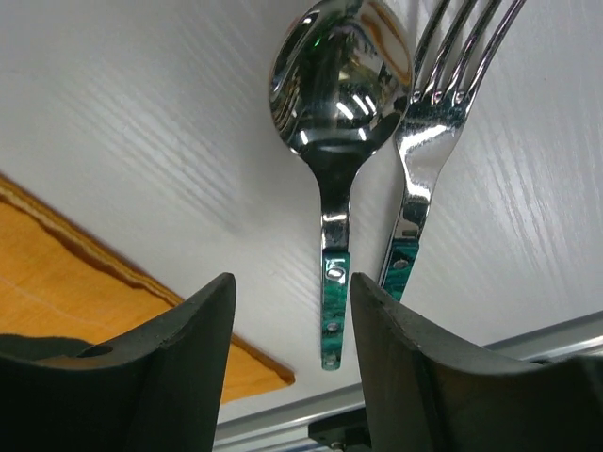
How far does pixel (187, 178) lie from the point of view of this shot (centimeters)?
It's 14.0 centimeters away.
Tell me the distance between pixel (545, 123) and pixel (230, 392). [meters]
0.246 meters or so.
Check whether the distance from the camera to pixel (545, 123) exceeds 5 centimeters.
yes
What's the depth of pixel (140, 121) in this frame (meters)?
Estimated at 0.124 meters.
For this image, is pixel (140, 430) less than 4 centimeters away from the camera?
no
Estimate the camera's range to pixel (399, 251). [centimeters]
Pixel (399, 251) sits about 15.5 centimeters away.
